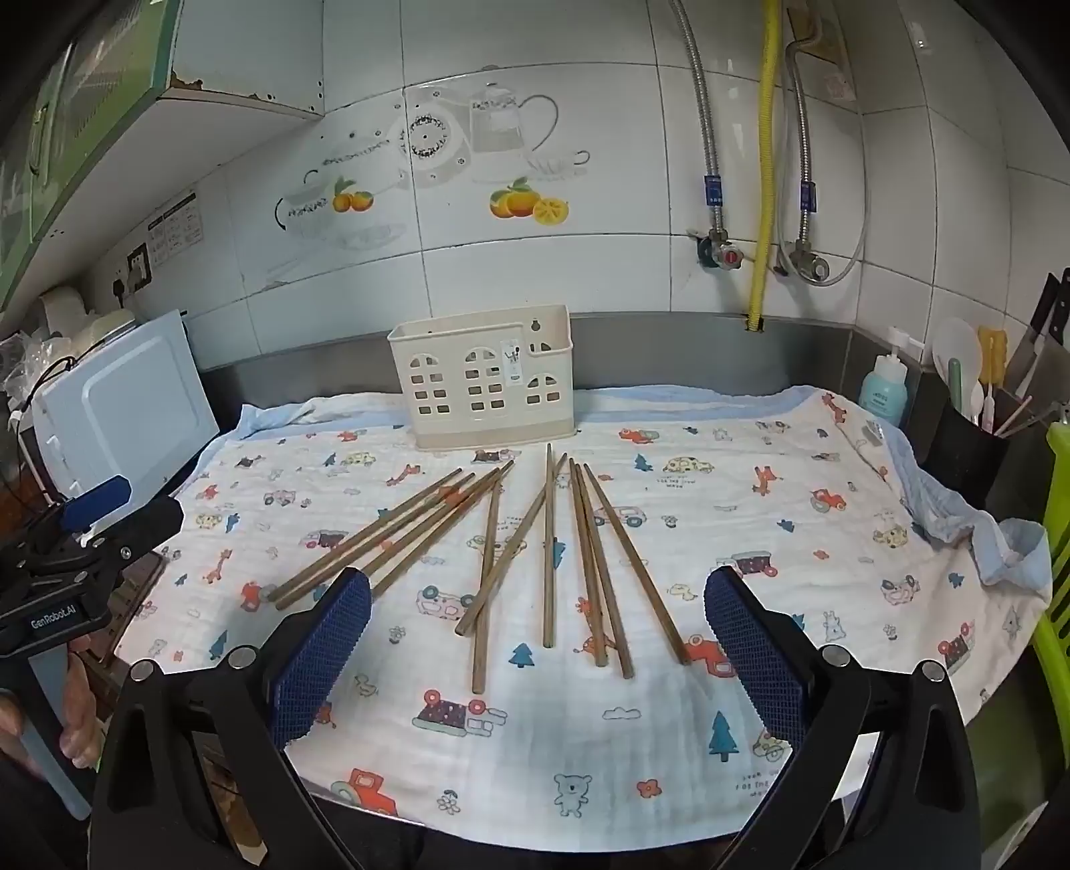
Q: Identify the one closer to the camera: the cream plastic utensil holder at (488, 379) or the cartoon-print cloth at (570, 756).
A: The cartoon-print cloth.
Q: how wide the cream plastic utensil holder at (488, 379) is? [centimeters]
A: 18.8 cm.
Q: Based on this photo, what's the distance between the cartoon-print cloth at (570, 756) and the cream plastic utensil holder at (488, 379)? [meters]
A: 0.356 m.
